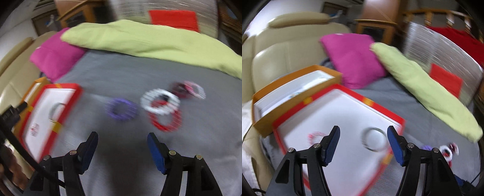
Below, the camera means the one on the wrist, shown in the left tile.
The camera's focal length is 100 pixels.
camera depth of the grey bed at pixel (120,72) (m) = 0.296
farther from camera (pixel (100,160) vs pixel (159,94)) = pixel (159,94)
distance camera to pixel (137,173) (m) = 0.113
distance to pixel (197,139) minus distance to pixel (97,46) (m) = -0.247
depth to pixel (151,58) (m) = 0.324
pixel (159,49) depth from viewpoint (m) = 0.299
